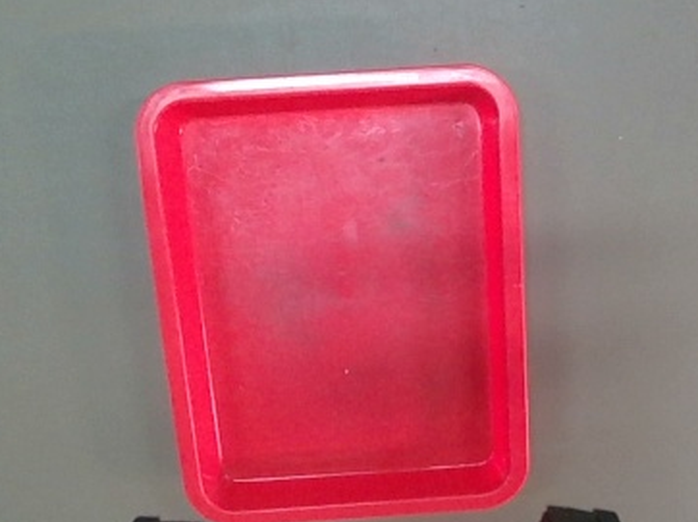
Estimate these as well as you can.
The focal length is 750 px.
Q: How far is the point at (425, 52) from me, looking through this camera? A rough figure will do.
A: The depth of the point at (425, 52) is 53 cm.
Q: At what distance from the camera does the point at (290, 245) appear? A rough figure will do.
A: The camera is separated from the point at (290, 245) by 57 cm.
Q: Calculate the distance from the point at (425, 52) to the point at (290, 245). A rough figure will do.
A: A straight line from the point at (425, 52) to the point at (290, 245) would be 17 cm long.
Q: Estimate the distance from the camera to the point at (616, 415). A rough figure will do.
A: The depth of the point at (616, 415) is 57 cm.
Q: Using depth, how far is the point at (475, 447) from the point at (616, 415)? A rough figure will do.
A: The Euclidean distance from the point at (475, 447) to the point at (616, 415) measures 12 cm.
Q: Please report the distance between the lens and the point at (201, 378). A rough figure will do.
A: The point at (201, 378) is at a depth of 58 cm.
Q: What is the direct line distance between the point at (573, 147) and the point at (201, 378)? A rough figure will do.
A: Taking depth into account, the point at (573, 147) and the point at (201, 378) are 33 cm apart.
